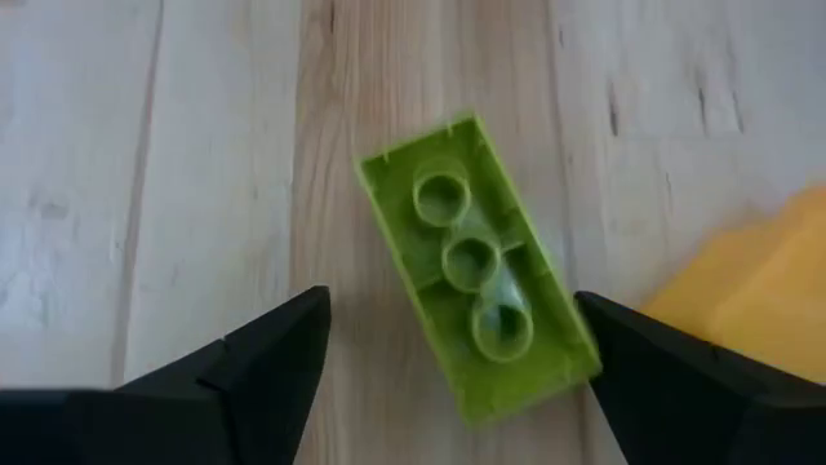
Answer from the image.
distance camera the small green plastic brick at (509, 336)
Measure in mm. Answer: Around 92 mm
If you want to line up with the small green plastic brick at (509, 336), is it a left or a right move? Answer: Right
